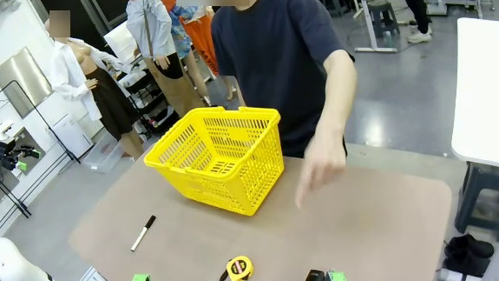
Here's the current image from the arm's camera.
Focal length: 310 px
Q1. width check, the yellow basket vs 600 mm: is it wider
A1. no

Q2. Which of the two, the round yellow tape measure or the yellow basket, is further from the camera?
A2. the yellow basket

